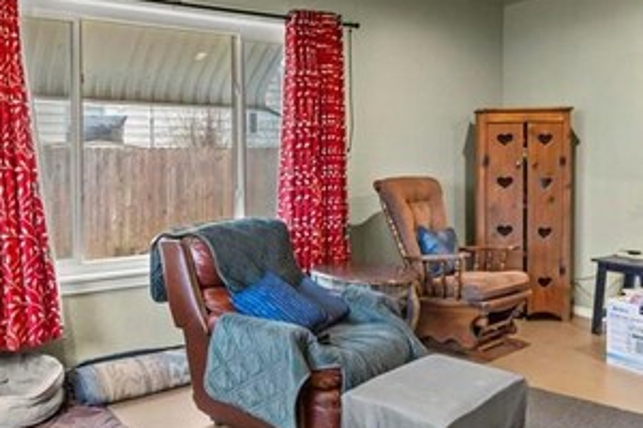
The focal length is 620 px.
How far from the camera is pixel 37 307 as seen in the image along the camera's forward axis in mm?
3040

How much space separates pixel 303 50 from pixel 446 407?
2533mm

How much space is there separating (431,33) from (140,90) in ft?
8.23

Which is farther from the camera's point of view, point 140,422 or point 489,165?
point 489,165

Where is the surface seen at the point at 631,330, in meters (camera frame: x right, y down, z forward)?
(1.75, 0.65, 3.90)

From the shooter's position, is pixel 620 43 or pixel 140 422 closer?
pixel 140 422

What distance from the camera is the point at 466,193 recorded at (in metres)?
5.43

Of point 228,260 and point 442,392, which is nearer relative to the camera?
point 442,392

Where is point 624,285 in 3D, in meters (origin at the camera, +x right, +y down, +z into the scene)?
(2.11, 0.48, 4.75)

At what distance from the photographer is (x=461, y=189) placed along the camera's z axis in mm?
5385

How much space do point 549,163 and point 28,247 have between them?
12.0ft

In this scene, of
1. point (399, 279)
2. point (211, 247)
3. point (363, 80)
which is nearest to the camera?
point (211, 247)

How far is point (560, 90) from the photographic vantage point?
17.2 ft

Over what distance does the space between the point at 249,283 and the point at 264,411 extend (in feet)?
1.97

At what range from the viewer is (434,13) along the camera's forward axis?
501 cm

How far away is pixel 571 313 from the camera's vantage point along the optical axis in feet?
16.6

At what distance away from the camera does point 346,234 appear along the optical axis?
14.2 ft

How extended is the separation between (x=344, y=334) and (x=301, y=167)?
1.47m

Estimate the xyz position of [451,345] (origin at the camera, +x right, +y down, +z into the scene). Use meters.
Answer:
(0.77, 0.80, 4.06)

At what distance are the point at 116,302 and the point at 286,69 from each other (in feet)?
6.00

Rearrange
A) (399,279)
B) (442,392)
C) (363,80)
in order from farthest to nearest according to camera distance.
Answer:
(363,80)
(399,279)
(442,392)

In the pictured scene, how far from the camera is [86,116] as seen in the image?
3.42 metres

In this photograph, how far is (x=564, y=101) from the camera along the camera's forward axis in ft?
17.1
